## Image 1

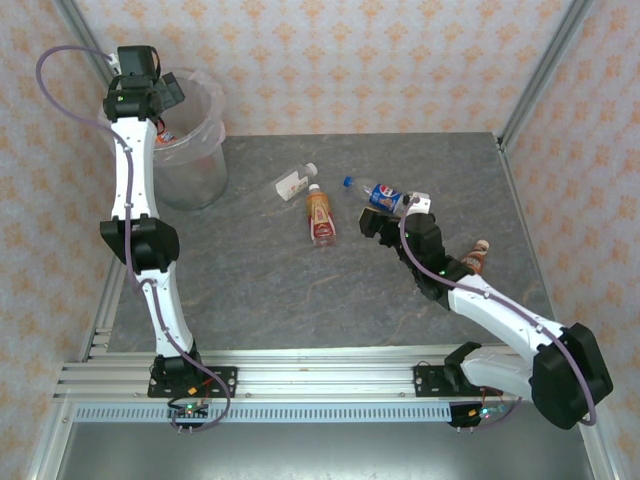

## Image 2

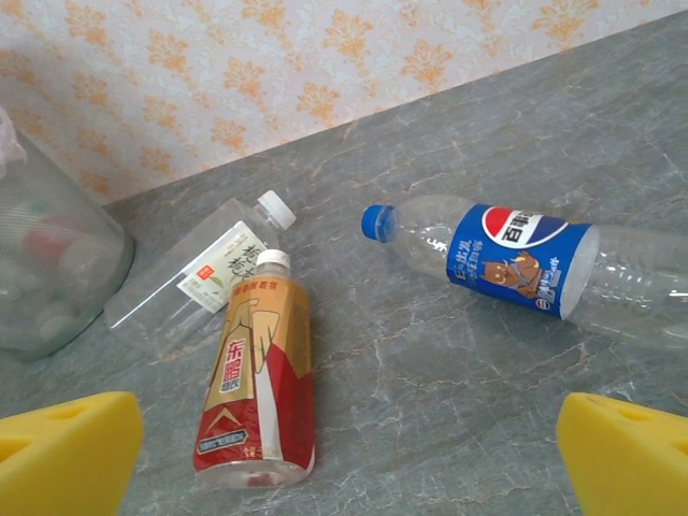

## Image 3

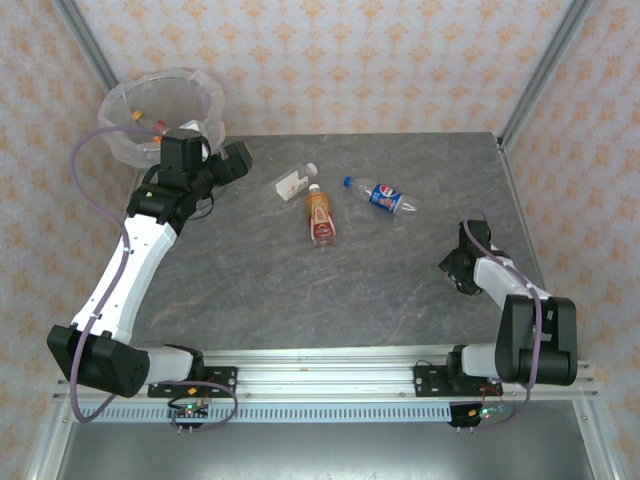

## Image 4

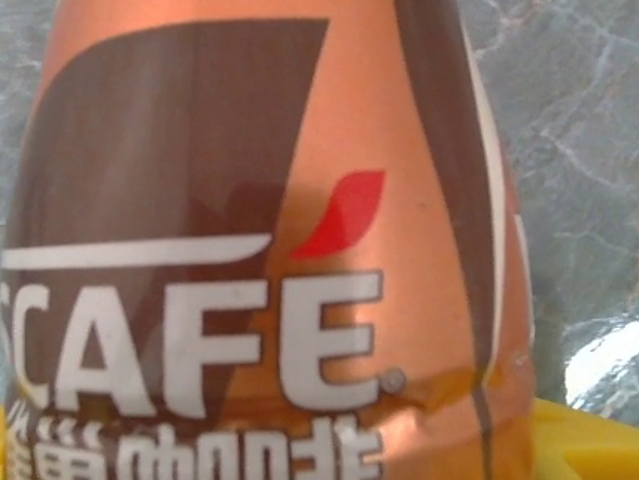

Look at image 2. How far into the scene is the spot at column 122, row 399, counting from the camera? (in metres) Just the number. 0.087
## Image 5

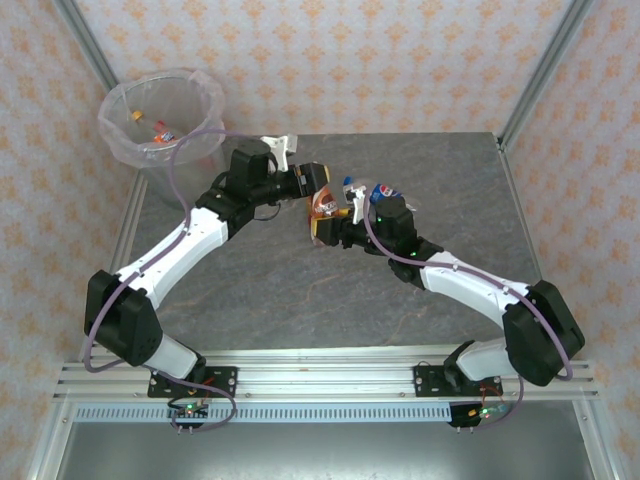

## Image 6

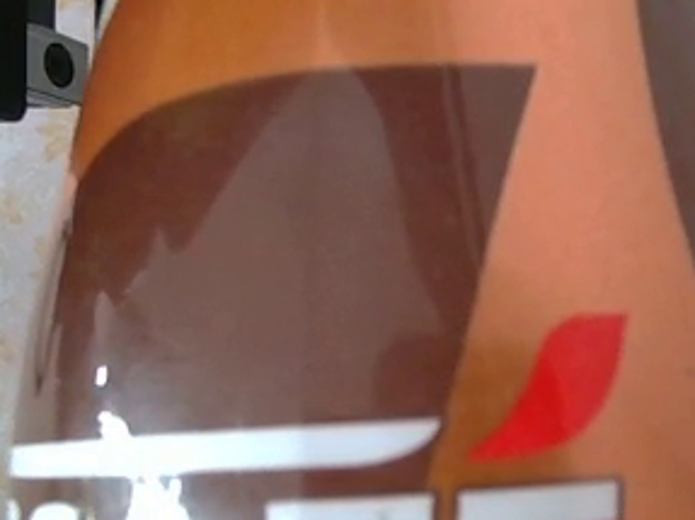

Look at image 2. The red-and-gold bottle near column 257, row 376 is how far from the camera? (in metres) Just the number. 0.270
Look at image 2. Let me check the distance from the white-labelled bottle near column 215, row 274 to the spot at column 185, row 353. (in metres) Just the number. 0.086
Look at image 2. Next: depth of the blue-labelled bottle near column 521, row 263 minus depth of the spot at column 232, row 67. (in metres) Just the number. -0.257
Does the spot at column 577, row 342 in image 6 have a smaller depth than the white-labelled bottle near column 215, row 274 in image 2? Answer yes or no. Yes.
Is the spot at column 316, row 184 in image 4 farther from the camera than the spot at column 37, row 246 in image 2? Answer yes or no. No.
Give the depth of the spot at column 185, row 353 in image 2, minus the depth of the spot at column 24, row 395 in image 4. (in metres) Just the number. 0.352
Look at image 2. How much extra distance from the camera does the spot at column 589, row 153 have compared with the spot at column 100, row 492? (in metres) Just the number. 0.268
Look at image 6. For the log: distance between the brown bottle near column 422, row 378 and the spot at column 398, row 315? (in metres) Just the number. 0.003
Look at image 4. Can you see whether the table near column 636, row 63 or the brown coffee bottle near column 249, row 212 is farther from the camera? table
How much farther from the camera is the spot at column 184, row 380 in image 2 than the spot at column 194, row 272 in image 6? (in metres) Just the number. 0.332
